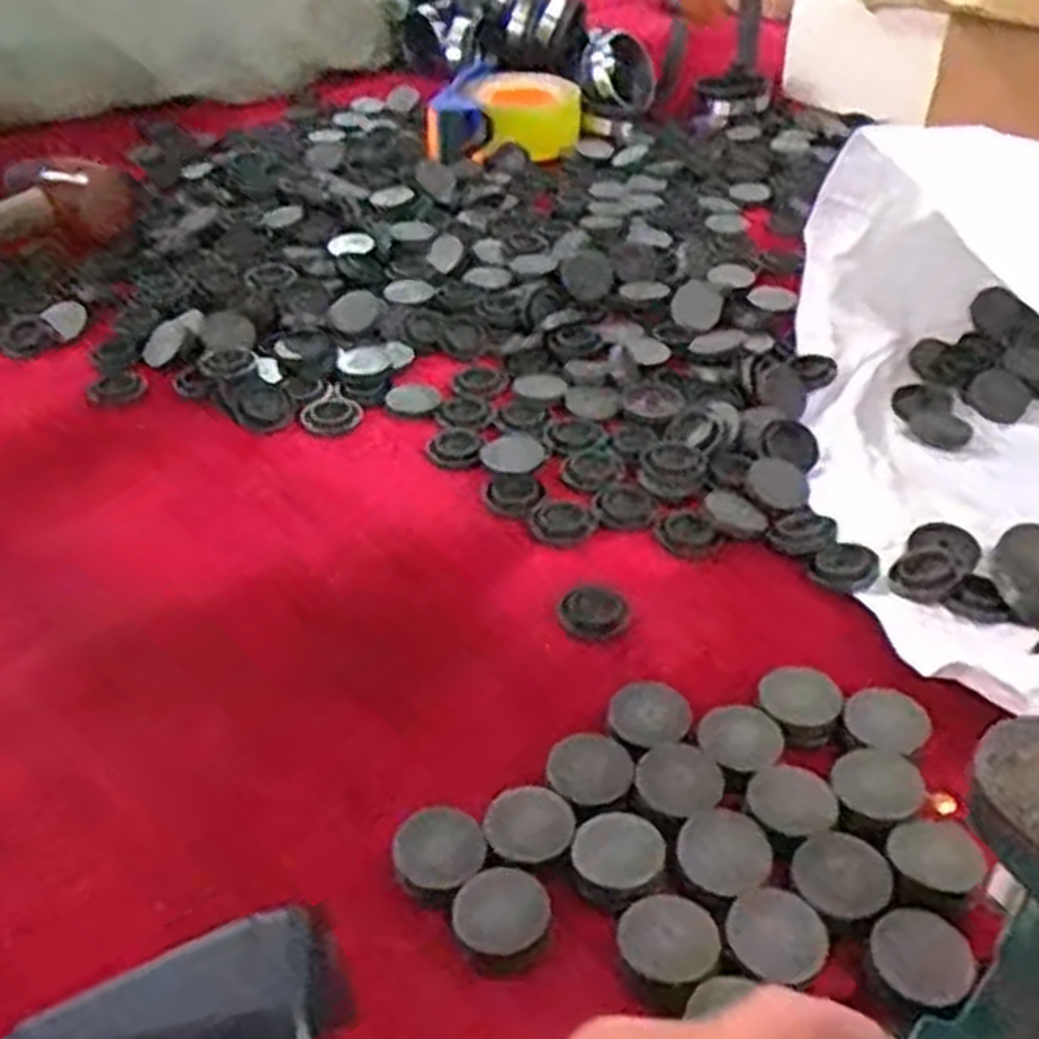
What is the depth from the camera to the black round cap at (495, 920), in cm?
37.0
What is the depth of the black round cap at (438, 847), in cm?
38.8
